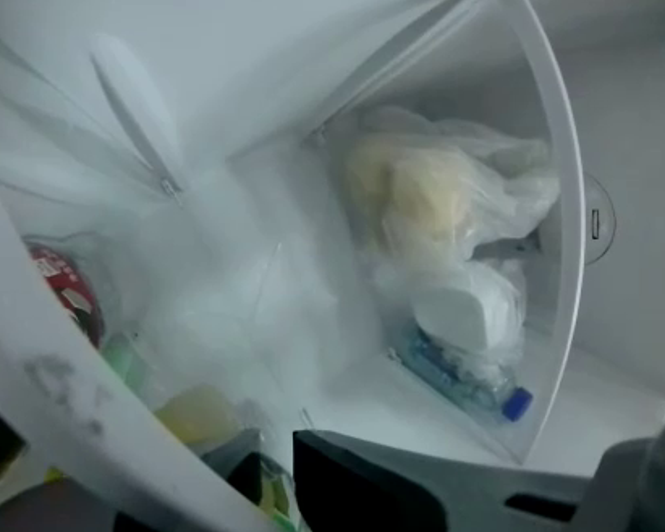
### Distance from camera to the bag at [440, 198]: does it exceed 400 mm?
no

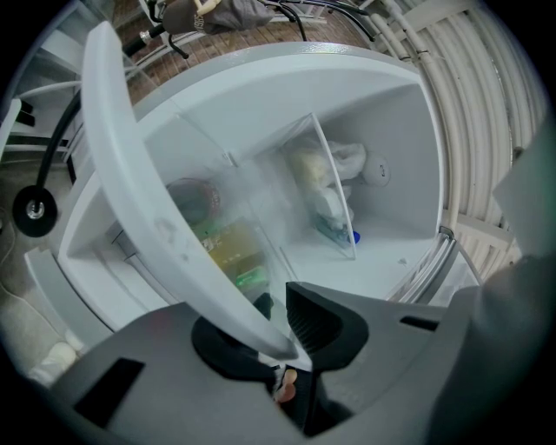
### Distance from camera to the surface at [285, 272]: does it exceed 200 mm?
yes

